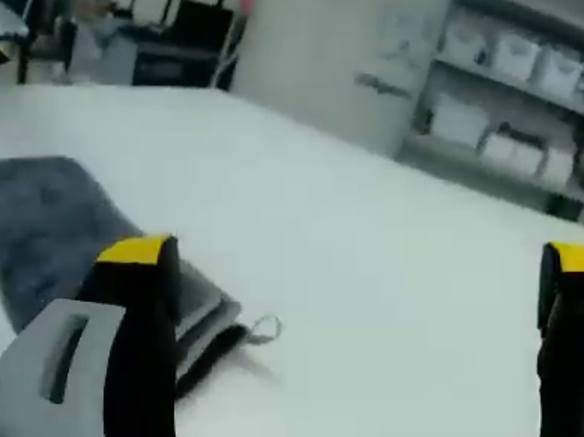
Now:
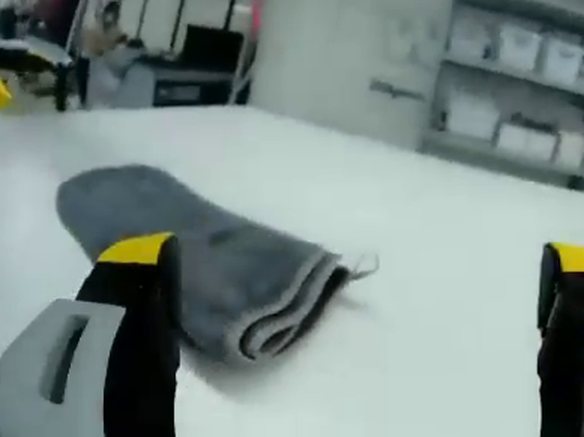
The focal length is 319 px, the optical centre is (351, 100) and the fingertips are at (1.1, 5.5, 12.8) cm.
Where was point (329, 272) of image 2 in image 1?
[219, 330]
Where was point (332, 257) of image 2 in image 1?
[229, 308]
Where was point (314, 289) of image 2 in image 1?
[198, 345]
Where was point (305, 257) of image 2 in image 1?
[200, 302]
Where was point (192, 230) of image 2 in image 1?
[97, 239]
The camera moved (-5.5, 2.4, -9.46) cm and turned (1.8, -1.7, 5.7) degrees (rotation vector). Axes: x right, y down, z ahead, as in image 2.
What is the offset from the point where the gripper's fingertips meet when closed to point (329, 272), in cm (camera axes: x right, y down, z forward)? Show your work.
In image 1: (219, 330)
Lens distortion: too large to triangulate
Depth by eye ≈ 26.6 cm
Right of the camera ≈ -2.0 cm
Down from the camera ≈ 16.1 cm
From the fingertips = (right, down, depth) - fingertips = (-2.0, 16.1, 26.6) - (1.1, 5.5, 12.8) = (-3.1, 10.6, 13.8) cm
Between the fingers? no
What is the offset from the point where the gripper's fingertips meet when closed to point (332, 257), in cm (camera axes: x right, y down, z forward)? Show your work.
In image 1: (229, 308)
Lens distortion: too large to triangulate
Depth by eye ≈ 28.8 cm
Right of the camera ≈ -1.9 cm
Down from the camera ≈ 15.6 cm
From the fingertips = (right, down, depth) - fingertips = (-1.9, 15.6, 28.8) - (1.1, 5.5, 12.8) = (-3.0, 10.1, 16.0) cm
Between the fingers? no
